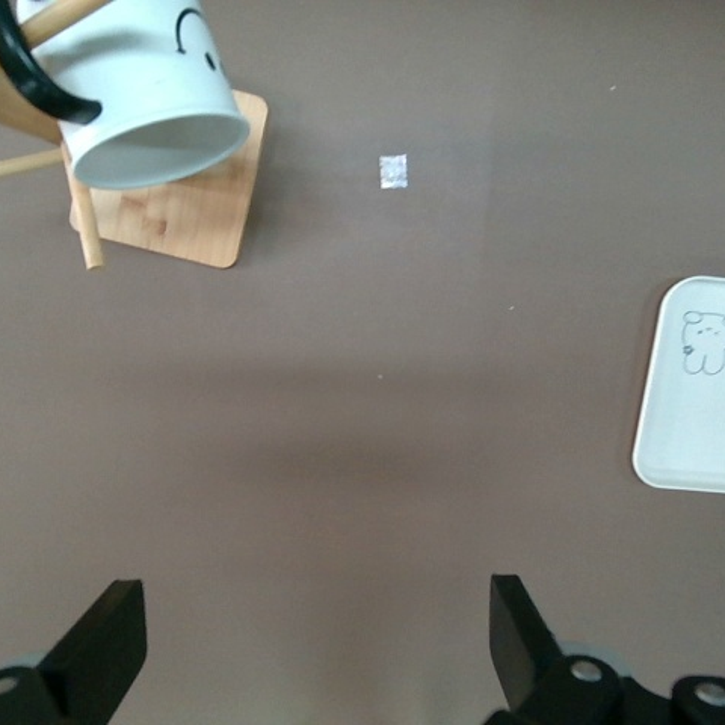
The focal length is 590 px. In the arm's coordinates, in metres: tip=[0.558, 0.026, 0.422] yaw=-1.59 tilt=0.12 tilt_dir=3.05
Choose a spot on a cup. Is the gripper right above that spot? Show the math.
Cup: pixel (133, 86)
Going straight down, the gripper lands at: (351, 340)
Offset right in the image ~ -0.090 m
Offset up in the image ~ 0.168 m
Image right, in the arm's axes = (cos(yaw), sin(yaw)) = (cos(-1.59), sin(-1.59)) = (-0.019, -1.000)
Image up, in the arm's axes = (-sin(yaw), cos(yaw)) = (1.000, -0.019)
Move = offset right * image right + offset up * image up = -0.090 * (-0.019, -1.000) + 0.168 * (1.000, -0.019) = (0.170, 0.087) m
Target = tip + move = (0.558, 0.026) + (0.170, 0.087) = (0.728, 0.113) m
Length of the move = sqrt(0.170**2 + 0.087**2) = 0.191 m
Lined up (within 0.02 m)? 0.191 >= 0.02, so no
